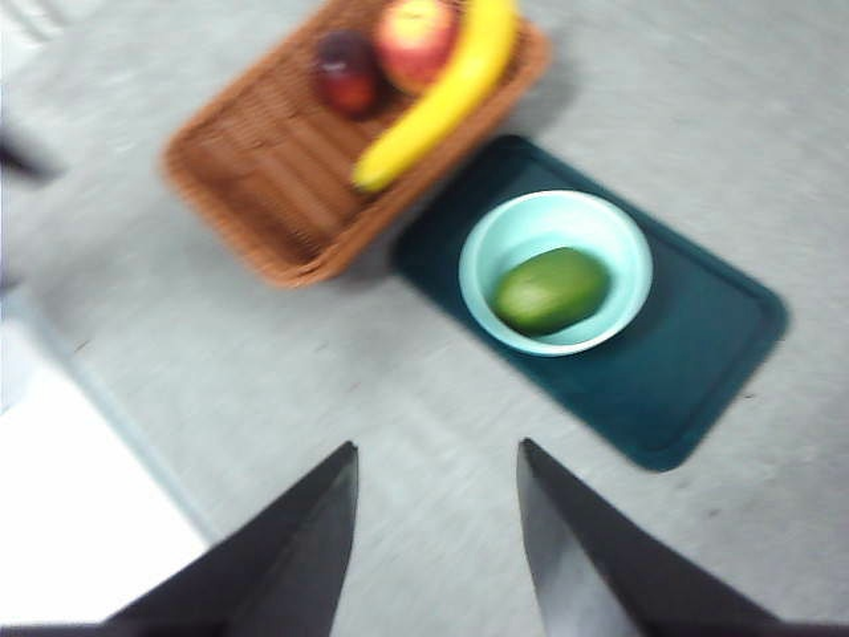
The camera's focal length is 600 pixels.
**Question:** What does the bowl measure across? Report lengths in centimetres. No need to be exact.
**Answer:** Around 13 cm, I'd say.

